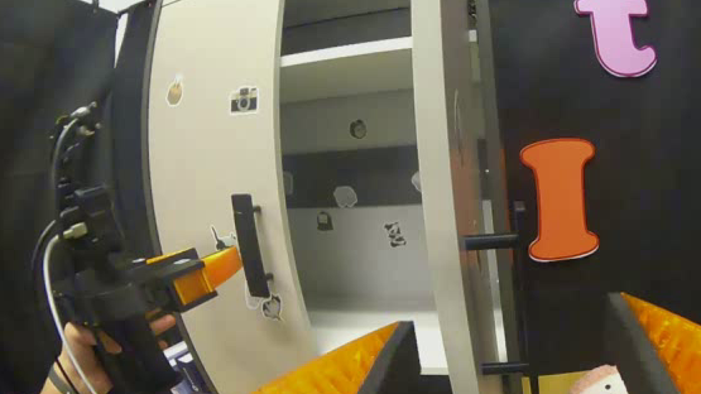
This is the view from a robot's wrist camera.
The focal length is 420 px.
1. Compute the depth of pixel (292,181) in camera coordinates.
79.1 cm
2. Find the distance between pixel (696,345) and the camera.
7.8 cm
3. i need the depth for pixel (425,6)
17.3 cm
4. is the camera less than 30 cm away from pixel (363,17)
no
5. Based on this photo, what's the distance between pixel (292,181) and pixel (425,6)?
63.9 cm
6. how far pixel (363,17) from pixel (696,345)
73.8 cm
